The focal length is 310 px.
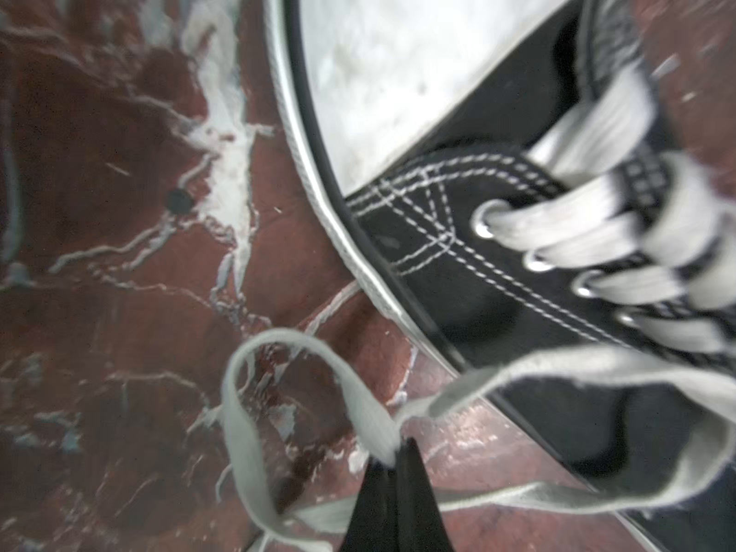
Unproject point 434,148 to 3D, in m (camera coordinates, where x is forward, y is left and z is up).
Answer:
(0.066, -0.015, 0.026)

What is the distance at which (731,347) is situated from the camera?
62mm

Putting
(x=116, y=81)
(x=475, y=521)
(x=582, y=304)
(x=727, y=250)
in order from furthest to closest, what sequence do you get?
(x=475, y=521) → (x=116, y=81) → (x=582, y=304) → (x=727, y=250)

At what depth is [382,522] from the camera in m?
0.06

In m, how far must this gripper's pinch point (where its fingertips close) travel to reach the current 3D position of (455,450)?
0.04

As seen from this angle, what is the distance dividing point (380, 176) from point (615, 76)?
0.05 meters

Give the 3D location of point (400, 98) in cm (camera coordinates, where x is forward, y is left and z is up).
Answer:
(6.3, -0.7, 3.4)

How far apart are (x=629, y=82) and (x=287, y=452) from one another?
14.2cm

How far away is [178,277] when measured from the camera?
11.0 centimetres

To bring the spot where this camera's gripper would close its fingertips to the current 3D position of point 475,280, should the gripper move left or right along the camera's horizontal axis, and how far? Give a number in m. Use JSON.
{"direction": "right", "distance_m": 0.020}

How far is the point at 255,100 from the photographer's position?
100mm

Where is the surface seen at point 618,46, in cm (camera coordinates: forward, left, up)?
(5.7, -5.0, 4.2)

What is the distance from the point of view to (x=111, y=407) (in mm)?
118

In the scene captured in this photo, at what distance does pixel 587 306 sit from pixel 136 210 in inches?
5.49

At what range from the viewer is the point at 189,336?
0.371 ft

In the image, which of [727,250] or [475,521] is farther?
[475,521]

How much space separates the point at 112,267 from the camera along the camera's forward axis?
0.11m

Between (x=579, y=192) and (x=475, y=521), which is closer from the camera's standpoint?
(x=579, y=192)

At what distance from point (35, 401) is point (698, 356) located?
0.669ft

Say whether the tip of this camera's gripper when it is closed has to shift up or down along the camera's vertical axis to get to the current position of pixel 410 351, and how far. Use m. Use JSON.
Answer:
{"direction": "up", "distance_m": 0.024}

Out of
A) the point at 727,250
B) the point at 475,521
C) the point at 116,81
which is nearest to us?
the point at 727,250

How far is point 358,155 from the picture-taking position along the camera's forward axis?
2.73 inches

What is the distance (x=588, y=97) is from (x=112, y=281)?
0.14 metres

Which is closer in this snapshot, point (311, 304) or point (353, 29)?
point (353, 29)

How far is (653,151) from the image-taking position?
0.186 ft

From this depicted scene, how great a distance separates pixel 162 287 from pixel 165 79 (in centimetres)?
6.1

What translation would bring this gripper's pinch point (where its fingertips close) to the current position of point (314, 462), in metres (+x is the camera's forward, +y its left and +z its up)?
(0.026, 0.028, -0.017)
